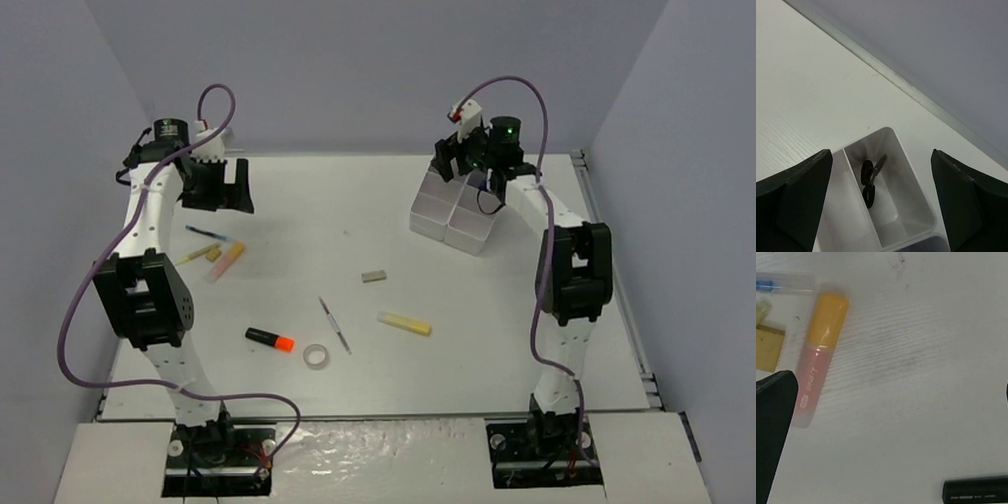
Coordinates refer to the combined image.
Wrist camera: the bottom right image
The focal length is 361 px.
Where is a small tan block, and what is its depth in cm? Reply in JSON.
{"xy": [765, 346], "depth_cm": 27.7}
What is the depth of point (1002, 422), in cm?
35.8
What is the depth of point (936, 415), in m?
0.340
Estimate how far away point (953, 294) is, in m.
0.309
